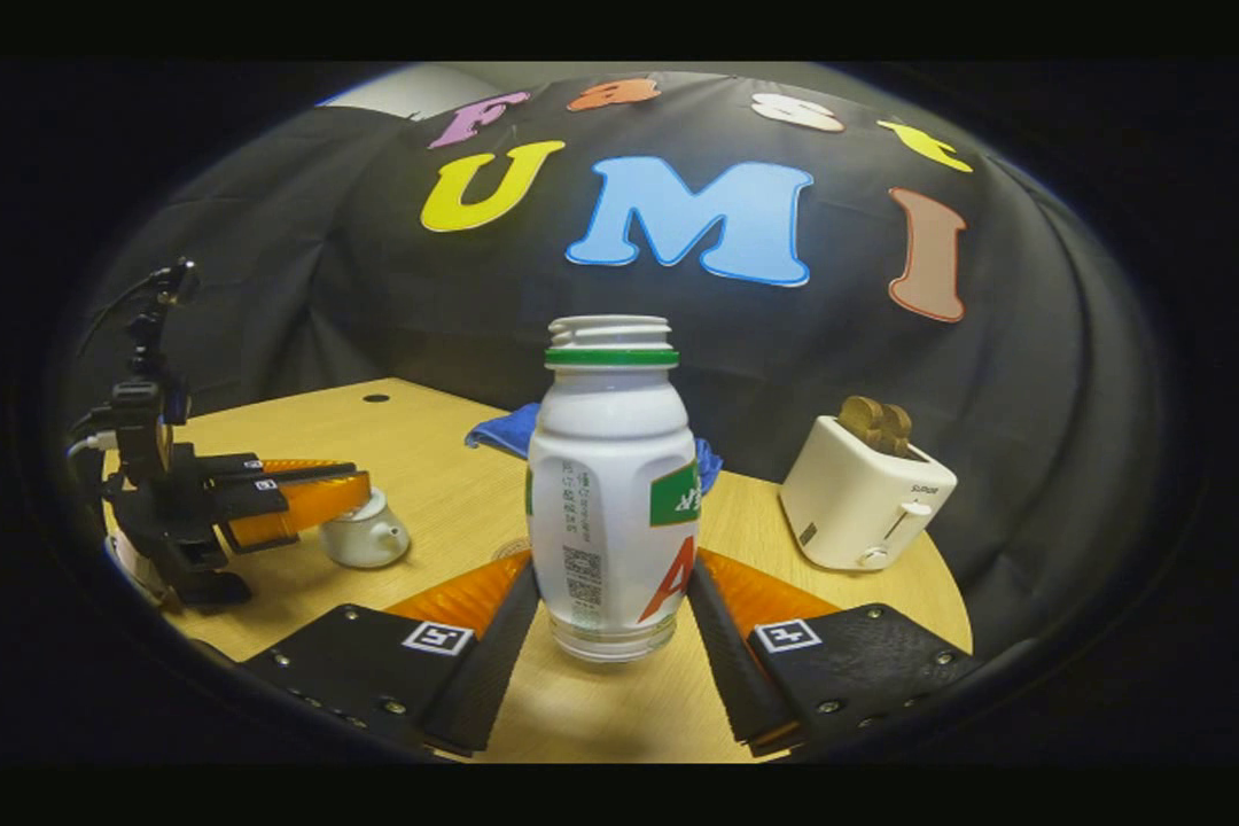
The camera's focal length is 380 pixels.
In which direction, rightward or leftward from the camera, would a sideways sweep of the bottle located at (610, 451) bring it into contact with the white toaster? rightward
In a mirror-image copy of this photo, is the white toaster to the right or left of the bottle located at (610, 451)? left
